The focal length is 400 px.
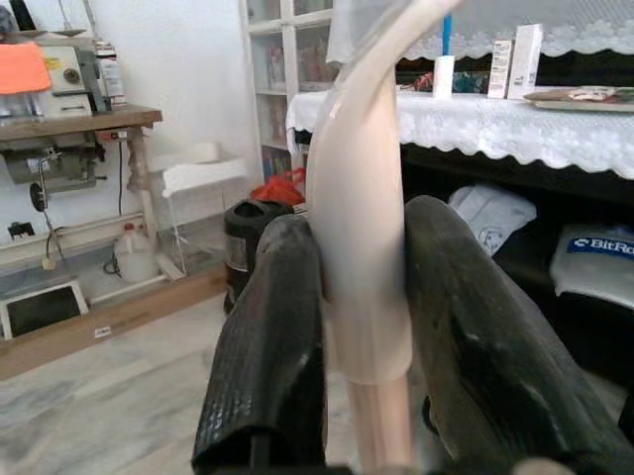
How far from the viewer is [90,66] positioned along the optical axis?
48.69 inches

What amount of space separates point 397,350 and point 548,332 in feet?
0.14

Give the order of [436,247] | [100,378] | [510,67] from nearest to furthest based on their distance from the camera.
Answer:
[436,247], [510,67], [100,378]

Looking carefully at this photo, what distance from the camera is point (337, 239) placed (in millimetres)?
82

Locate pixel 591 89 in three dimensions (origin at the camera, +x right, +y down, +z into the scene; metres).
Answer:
(0.518, -0.271, 0.770)

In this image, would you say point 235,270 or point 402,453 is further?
point 235,270

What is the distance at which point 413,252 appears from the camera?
79 mm

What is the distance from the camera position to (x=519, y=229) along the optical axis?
34.20 inches

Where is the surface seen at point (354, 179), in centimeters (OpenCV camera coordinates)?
(0.6, -1.0, 7.9)

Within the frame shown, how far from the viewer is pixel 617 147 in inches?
25.92

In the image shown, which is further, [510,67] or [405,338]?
[510,67]

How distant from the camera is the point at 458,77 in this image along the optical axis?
1.01 m

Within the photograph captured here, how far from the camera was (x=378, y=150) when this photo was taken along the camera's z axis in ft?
0.25

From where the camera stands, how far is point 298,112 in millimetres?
1204

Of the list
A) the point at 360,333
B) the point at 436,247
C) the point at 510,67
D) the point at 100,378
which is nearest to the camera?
the point at 436,247

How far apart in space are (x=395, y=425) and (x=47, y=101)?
1.47m

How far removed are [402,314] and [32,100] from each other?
1.52 meters

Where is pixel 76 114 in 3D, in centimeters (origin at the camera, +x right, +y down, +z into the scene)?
(-78.2, -36.9, 126.0)

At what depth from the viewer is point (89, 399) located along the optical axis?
1061 mm

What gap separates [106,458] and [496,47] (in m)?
1.27

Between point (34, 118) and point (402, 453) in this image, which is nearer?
point (402, 453)
